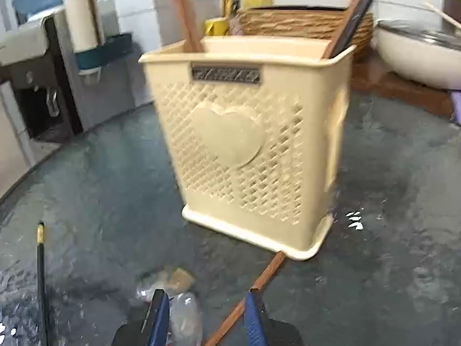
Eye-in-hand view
gripper opening for the heart located at (232, 132) ... 51 millimetres.
d(the brown wooden chopstick located at (263, 280), the white pan located at (430, 56)) ... 619 millimetres.
closer to viewer the brown wooden chopstick located at (263, 280) vs the cream perforated utensil holder located at (251, 114) ... The cream perforated utensil holder.
